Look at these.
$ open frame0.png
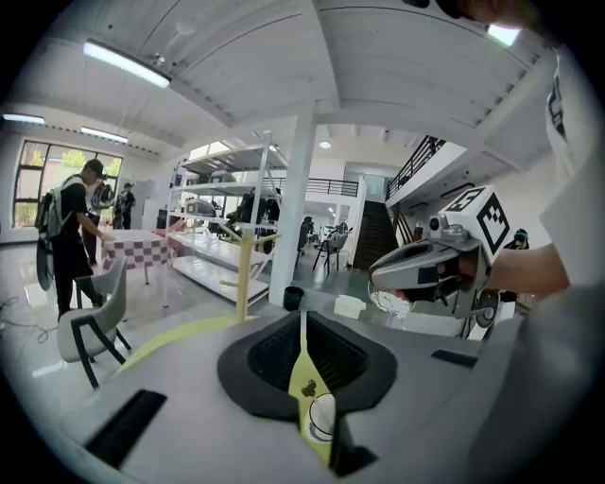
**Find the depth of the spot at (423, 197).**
13.2 feet

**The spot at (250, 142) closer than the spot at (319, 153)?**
yep

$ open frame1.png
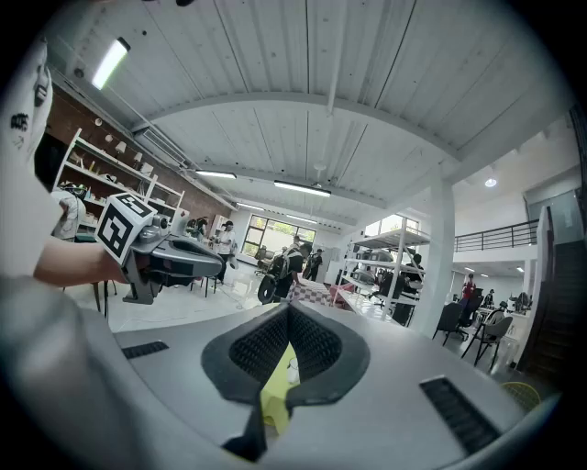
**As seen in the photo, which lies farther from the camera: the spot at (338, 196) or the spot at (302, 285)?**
the spot at (338, 196)

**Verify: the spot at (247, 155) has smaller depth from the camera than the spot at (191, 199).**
yep

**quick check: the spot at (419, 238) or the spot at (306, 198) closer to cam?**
the spot at (419, 238)

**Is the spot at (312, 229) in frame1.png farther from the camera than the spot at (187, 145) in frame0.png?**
yep

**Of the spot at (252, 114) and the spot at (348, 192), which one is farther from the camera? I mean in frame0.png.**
the spot at (348, 192)

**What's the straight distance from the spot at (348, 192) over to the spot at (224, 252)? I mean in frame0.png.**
24.5 feet

